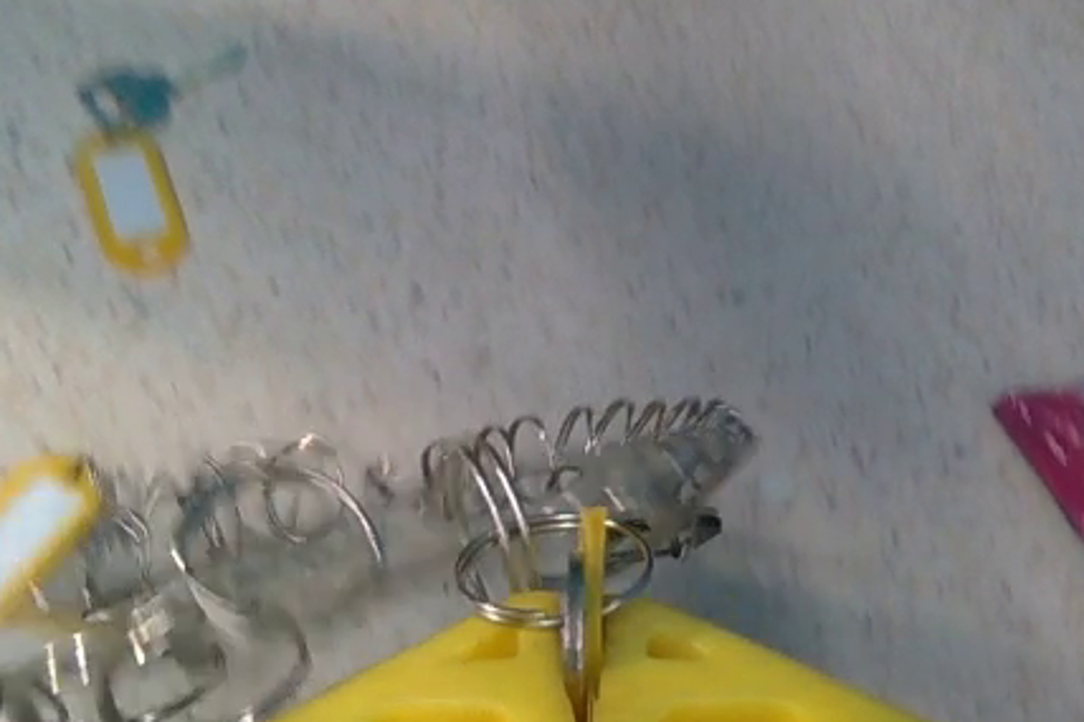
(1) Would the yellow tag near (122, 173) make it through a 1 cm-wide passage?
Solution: No.
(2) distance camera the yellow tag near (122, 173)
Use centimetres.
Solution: About 28.2 cm.
